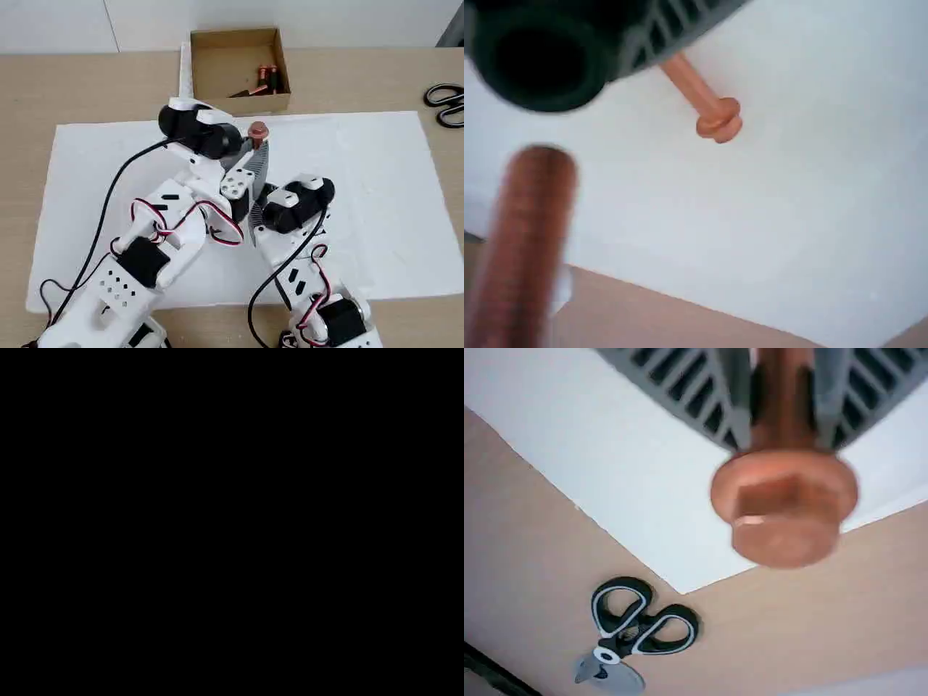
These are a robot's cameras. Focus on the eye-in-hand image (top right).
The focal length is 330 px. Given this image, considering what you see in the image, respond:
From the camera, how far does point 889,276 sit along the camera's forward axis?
22.5cm

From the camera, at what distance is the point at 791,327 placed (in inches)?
8.65

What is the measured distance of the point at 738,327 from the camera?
0.716 feet

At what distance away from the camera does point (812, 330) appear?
0.721ft

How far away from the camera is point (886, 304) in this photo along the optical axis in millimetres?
221

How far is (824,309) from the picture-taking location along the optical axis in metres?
0.220
